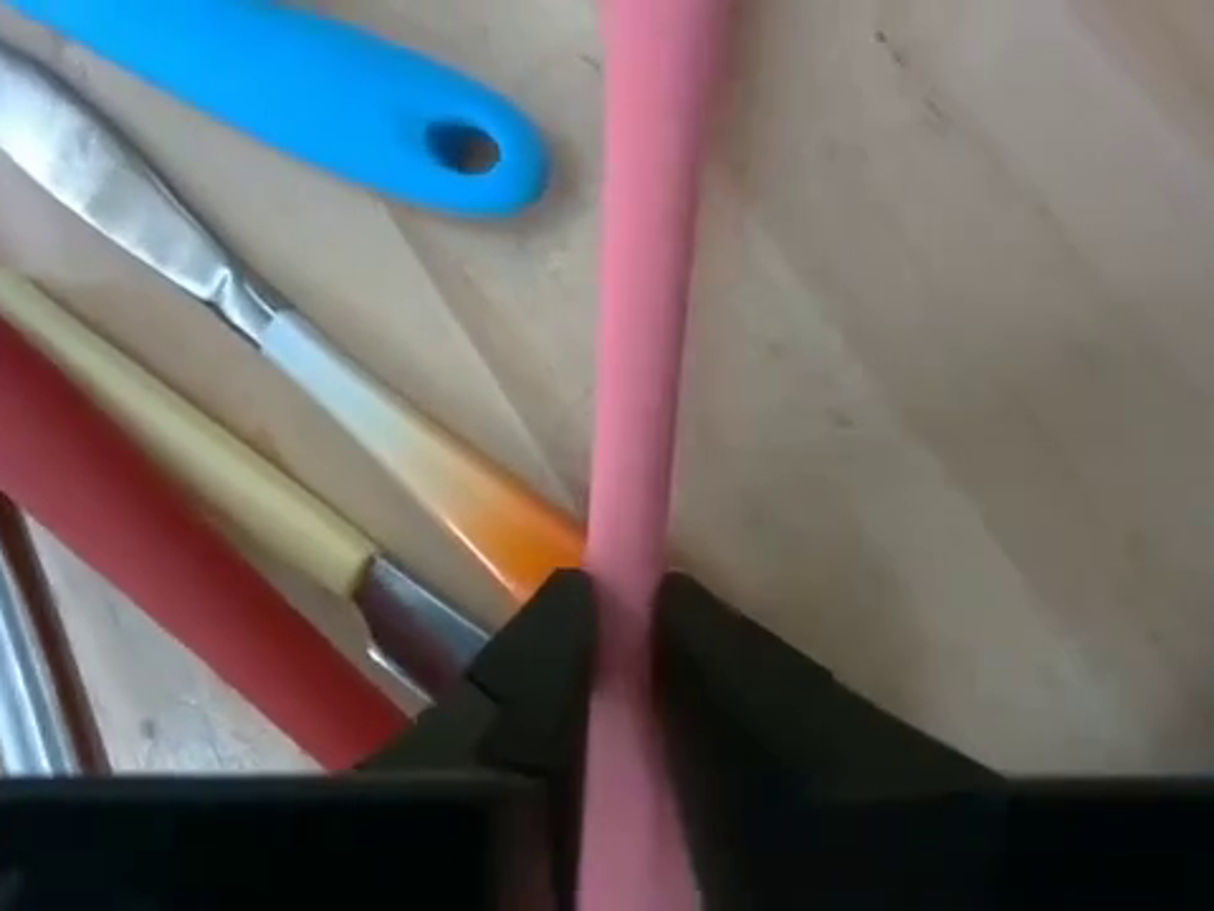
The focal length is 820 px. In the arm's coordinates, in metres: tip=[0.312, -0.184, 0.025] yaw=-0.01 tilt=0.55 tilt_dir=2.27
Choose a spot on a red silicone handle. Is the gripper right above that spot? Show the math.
Red silicone handle: pixel (31, 433)
Where the gripper would land: (655, 592)
Offset right in the image: about -0.102 m
Offset up in the image: about 0.026 m
Image right, in the arm's axes = (cos(yaw), sin(yaw)) = (cos(-0.01), sin(-0.01)) = (1.000, -0.010)
Image up, in the arm's axes = (-sin(yaw), cos(yaw)) = (0.010, 1.000)
Move = offset right * image right + offset up * image up = -0.102 * (1.000, -0.010) + 0.026 * (0.010, 1.000) = (-0.102, 0.027) m
Target = tip + move = (0.312, -0.184) + (-0.102, 0.027) = (0.210, -0.157) m
Distance to move = sqrt((-0.102)^2 + 0.027^2) = 0.106 m
Lined up (within 0.02 m)? 0.106 >= 0.02, so no
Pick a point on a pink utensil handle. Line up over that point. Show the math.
Pink utensil handle: pixel (633, 302)
Where the gripper would land: (655, 592)
Offset right in the image: about 0.000 m
Offset up in the image: about 0.042 m
Image right, in the arm's axes = (cos(yaw), sin(yaw)) = (cos(-0.01), sin(-0.01)) = (1.000, -0.010)
Image up, in the arm's axes = (-sin(yaw), cos(yaw)) = (0.010, 1.000)
Move = offset right * image right + offset up * image up = 0.000 * (1.000, -0.010) + 0.042 * (0.010, 1.000) = (0.000, 0.042) m
Target = tip + move = (0.312, -0.184) + (0.000, 0.042) = (0.312, -0.142) m
Distance to move = sqrt(0.000^2 + 0.042^2) = 0.042 m
Lined up to begin with (within 0.02 m)? 0.042 >= 0.02, so no
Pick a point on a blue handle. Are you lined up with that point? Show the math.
Blue handle: pixel (312, 92)
Where the gripper would land: (655, 592)
Offset right in the image: about -0.051 m
Offset up in the image: about 0.079 m
Image right, in the arm's axes = (cos(yaw), sin(yaw)) = (cos(-0.01), sin(-0.01)) = (1.000, -0.010)
Image up, in the arm's axes = (-sin(yaw), cos(yaw)) = (0.010, 1.000)
Move = offset right * image right + offset up * image up = -0.051 * (1.000, -0.010) + 0.079 * (0.010, 1.000) = (-0.050, 0.080) m
Target = tip + move = (0.312, -0.184) + (-0.050, 0.080) = (0.262, -0.104) m
Distance to move = sqrt((-0.050)^2 + 0.080^2) = 0.094 m
Lined up (within 0.02 m)? 0.094 >= 0.02, so no
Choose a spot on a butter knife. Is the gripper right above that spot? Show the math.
Butter knife: pixel (185, 254)
Where the gripper would land: (655, 592)
Offset right in the image: about -0.090 m
Offset up in the image: about 0.061 m
Image right, in the arm's axes = (cos(yaw), sin(yaw)) = (cos(-0.01), sin(-0.01)) = (1.000, -0.010)
Image up, in the arm's axes = (-sin(yaw), cos(yaw)) = (0.010, 1.000)
Move = offset right * image right + offset up * image up = -0.090 * (1.000, -0.010) + 0.061 * (0.010, 1.000) = (-0.089, 0.062) m
Target = tip + move = (0.312, -0.184) + (-0.089, 0.062) = (0.223, -0.122) m
Distance to move = sqrt((-0.089)^2 + 0.062^2) = 0.108 m
Lined up (within 0.02 m)? 0.108 >= 0.02, so no
